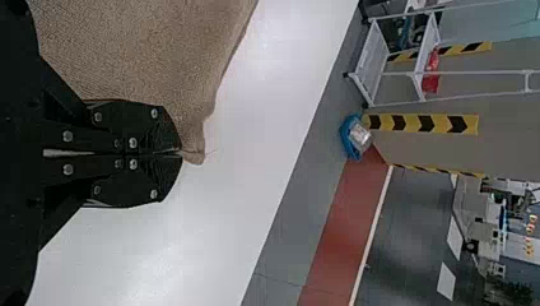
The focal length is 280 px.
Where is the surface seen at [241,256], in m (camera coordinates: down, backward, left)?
(0.137, -0.359, 0.043)

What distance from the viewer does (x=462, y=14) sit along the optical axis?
2116mm

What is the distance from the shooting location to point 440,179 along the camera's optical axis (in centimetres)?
448.0

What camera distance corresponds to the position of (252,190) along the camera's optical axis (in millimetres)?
363

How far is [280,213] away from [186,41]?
145.2 cm

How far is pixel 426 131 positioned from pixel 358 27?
934mm

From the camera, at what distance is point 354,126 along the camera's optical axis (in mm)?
2040

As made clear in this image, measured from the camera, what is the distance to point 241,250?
358mm

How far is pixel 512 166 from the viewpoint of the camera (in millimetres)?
1972

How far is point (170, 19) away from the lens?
259 mm

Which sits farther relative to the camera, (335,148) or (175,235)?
(335,148)

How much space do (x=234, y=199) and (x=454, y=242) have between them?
7.055 meters

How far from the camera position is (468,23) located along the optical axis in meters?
2.077

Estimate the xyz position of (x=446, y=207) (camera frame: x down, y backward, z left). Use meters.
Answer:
(1.013, -5.019, -3.150)

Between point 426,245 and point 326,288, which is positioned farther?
point 426,245

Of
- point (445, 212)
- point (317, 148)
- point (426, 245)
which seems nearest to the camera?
point (317, 148)

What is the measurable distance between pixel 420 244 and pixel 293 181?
329.2cm

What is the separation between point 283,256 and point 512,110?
165.4 cm

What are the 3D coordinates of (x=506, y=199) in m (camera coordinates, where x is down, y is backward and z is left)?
(1.475, -8.464, -7.172)

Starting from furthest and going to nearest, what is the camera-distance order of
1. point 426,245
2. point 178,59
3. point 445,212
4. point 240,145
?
point 445,212 > point 426,245 > point 240,145 > point 178,59

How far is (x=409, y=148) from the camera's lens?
2.310 metres

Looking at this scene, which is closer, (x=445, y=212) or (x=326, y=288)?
(x=326, y=288)

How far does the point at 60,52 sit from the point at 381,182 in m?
2.843
